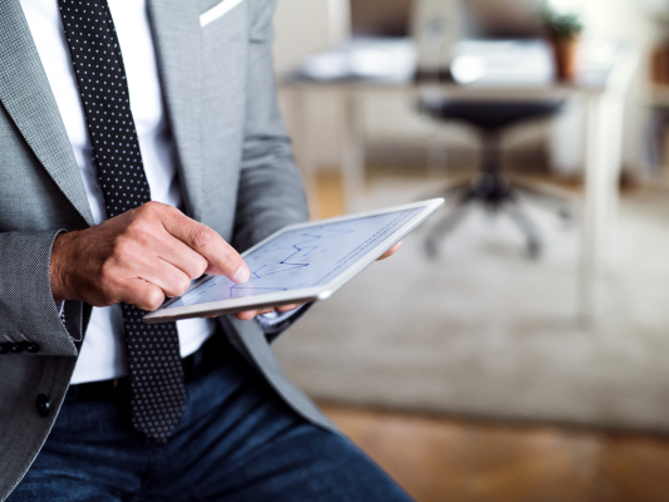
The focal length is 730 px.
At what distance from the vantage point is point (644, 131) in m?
3.88

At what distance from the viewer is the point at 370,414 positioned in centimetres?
218

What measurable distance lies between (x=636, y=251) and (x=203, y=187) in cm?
267

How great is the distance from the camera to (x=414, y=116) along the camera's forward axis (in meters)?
4.47

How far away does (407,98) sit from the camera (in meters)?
4.20

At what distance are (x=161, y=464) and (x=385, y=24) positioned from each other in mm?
2439

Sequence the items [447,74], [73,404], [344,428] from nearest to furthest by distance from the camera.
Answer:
1. [73,404]
2. [344,428]
3. [447,74]

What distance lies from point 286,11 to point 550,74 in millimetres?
2215

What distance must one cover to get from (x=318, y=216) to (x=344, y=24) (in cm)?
103

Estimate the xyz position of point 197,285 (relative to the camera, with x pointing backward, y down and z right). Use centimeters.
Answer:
(-81, 4, -15)

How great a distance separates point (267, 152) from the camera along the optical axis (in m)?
1.15

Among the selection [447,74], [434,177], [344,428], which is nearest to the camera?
[344,428]

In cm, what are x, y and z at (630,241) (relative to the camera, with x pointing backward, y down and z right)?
(-330, -4, 133)

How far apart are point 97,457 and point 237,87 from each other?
0.53m

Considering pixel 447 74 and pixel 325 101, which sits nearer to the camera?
pixel 447 74

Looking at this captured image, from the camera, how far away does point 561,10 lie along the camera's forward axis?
8.51 ft

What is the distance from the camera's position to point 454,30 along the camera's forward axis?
2660mm

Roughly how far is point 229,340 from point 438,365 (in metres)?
1.44

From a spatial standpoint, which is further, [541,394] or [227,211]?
[541,394]

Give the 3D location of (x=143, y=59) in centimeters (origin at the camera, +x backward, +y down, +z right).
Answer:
(-94, -25, -25)

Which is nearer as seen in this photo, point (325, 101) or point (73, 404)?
point (73, 404)

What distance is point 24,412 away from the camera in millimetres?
890

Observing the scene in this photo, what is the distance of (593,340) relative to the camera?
8.15ft
